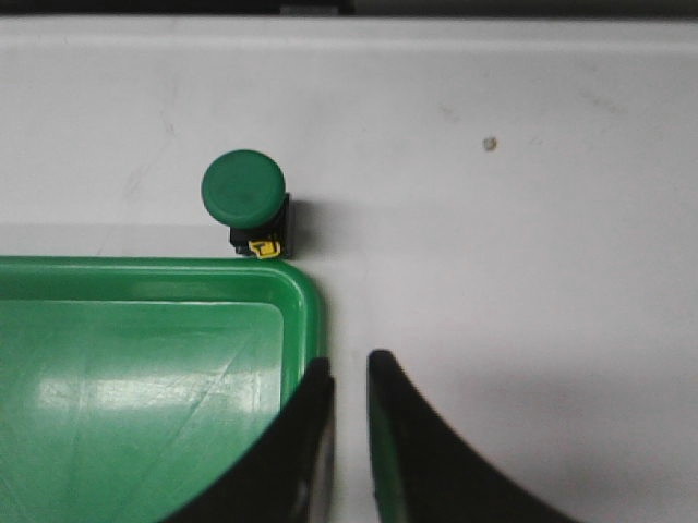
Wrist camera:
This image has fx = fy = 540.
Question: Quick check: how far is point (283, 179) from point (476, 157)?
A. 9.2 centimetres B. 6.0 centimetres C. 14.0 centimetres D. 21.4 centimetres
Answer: C

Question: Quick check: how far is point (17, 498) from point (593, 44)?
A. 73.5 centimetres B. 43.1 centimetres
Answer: B

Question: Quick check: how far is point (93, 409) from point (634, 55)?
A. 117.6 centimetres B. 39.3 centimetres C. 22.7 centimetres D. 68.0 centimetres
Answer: B

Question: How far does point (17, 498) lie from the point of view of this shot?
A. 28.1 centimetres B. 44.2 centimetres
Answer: A

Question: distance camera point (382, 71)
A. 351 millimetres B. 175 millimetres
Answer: A

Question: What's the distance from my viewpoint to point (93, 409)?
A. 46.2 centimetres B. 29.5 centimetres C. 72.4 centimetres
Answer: B

